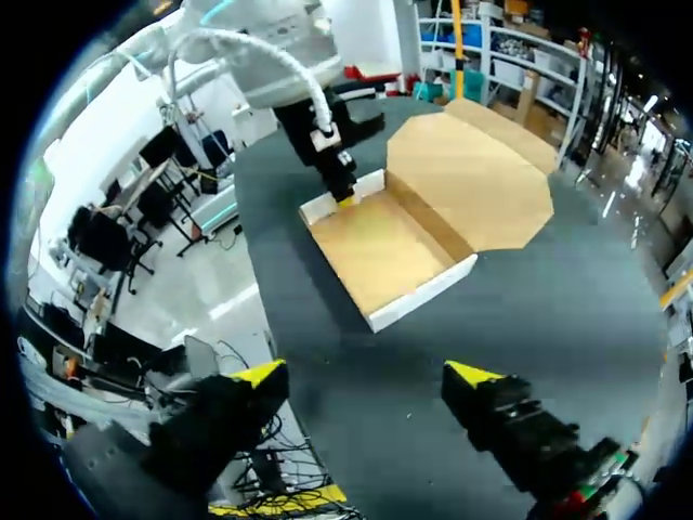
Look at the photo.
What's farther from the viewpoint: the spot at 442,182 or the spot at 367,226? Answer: the spot at 367,226
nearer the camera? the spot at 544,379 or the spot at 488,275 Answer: the spot at 544,379
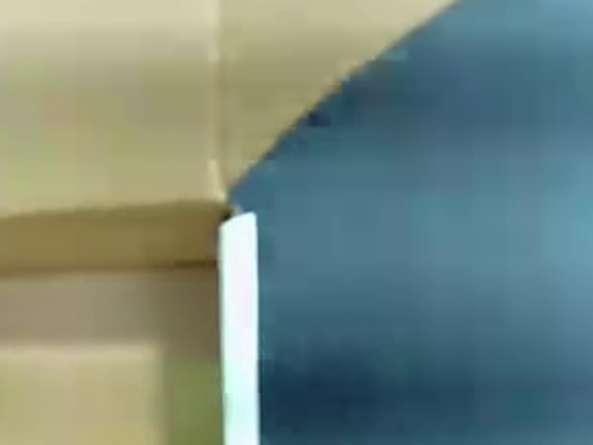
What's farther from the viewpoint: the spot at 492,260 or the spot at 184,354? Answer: the spot at 492,260
